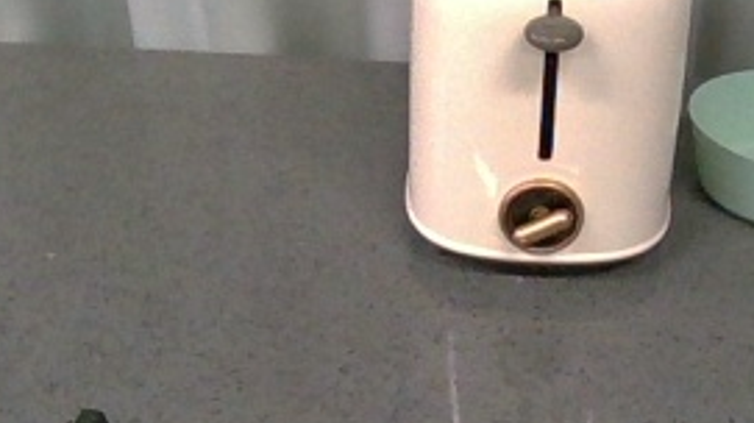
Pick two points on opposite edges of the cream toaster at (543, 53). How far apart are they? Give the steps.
True size ≈ 12.5 cm
Edge pixels: (410, 48), (685, 59)
Apparent size = √((685 − 410)² + (59 − 48)²) = 275 px
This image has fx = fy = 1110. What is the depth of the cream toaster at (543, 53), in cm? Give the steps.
Distance = focal length × true size / apparent size = 1110 × 12.5 / 275 = 50.5 cm
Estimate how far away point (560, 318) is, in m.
0.528
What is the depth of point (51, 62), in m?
0.780
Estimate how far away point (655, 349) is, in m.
0.510
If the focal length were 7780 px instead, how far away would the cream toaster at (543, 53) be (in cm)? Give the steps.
Distance = focal length × true size / apparent size = 7780 × 12.5 / 275 = 353.6 cm
